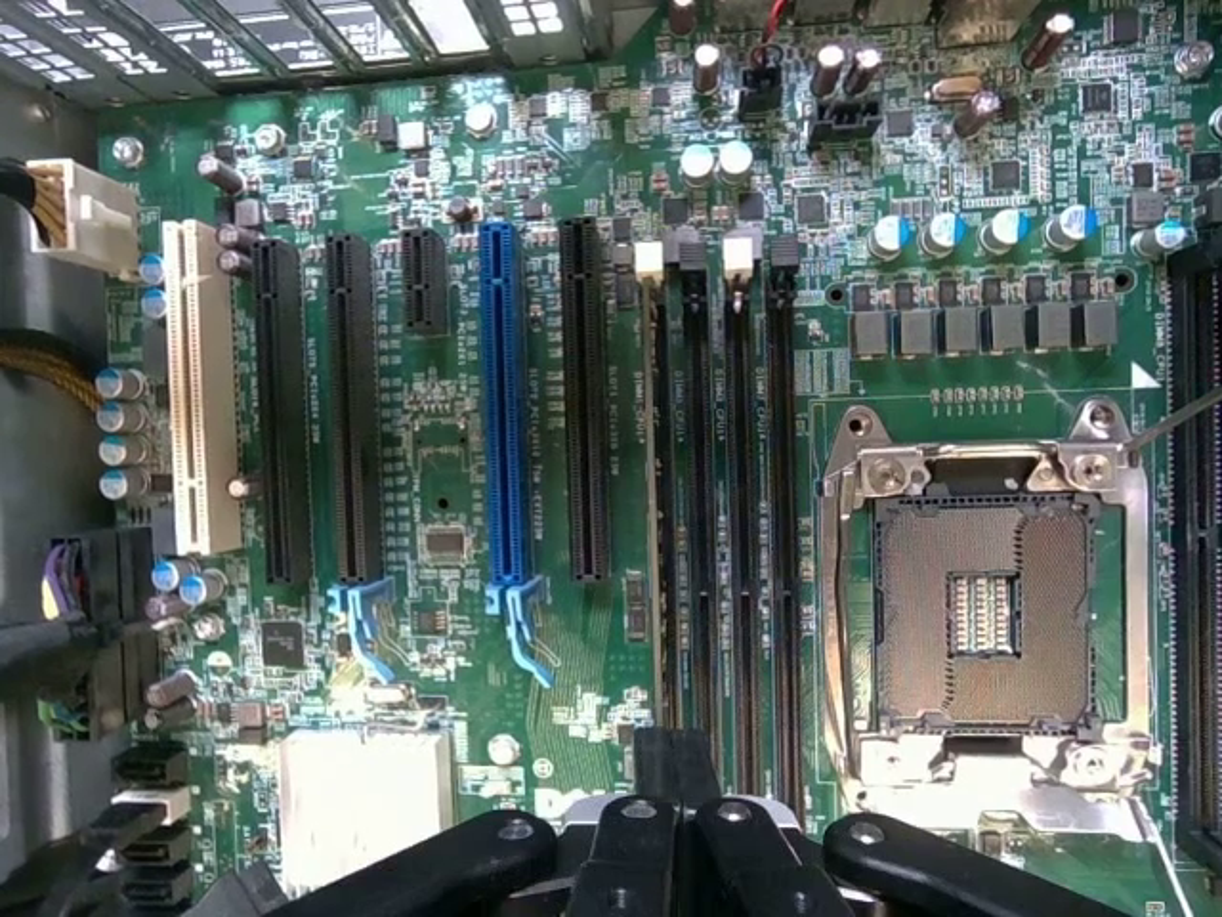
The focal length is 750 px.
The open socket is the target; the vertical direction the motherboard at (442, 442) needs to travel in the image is down.
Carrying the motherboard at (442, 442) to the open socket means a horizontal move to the right in the frame.
